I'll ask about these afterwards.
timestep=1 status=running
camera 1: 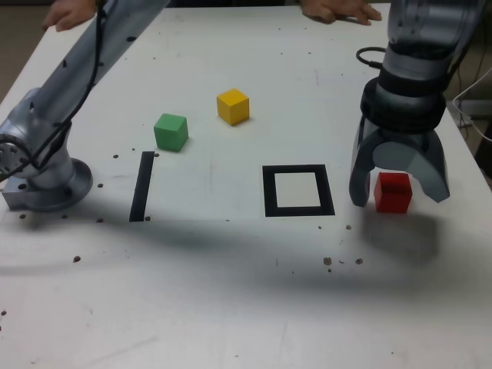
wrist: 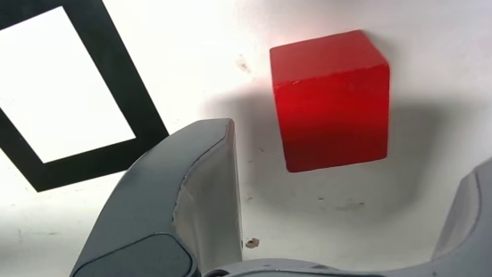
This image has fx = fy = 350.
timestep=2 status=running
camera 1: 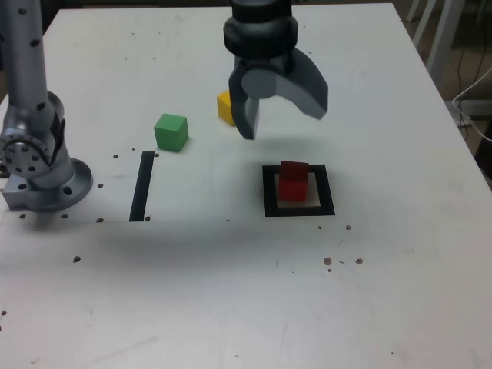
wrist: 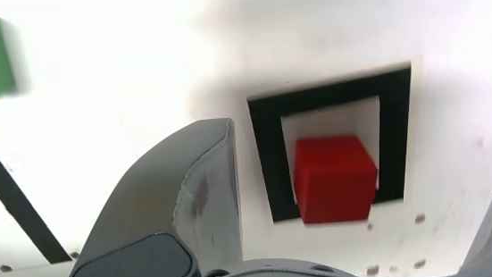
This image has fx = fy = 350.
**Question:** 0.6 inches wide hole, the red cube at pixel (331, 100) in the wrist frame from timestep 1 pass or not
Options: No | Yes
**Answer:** No

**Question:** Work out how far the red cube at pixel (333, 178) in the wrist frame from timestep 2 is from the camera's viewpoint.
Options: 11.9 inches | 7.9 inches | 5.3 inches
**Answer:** 7.9 inches

